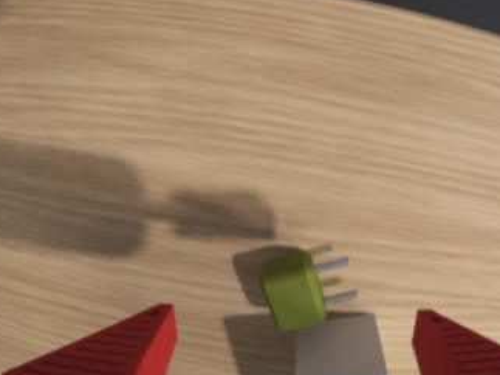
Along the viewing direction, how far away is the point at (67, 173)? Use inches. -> ~8.5 inches
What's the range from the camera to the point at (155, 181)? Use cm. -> ~21.3 centimeters
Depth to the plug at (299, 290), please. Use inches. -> ~7.8 inches
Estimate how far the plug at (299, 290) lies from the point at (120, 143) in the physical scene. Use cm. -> ~10.9 centimeters
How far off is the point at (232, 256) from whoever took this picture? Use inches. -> ~8.7 inches
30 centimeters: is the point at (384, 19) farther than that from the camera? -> No
